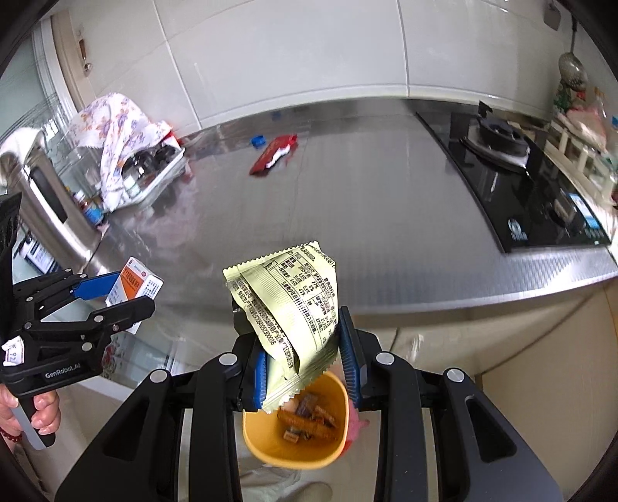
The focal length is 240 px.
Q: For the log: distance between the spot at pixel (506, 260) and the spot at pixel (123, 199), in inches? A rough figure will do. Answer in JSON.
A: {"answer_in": 30}
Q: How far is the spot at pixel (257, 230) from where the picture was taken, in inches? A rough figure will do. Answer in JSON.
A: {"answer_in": 12}
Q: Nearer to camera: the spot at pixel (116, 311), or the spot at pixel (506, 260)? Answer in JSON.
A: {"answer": "spot at pixel (116, 311)"}
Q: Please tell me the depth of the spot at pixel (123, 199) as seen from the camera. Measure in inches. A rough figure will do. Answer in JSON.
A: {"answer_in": 18}
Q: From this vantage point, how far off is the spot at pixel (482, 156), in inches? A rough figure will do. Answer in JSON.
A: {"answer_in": 12}
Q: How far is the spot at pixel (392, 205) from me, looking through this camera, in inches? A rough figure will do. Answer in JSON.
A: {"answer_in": 11}
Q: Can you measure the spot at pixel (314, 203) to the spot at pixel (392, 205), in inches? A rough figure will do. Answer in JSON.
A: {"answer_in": 4}
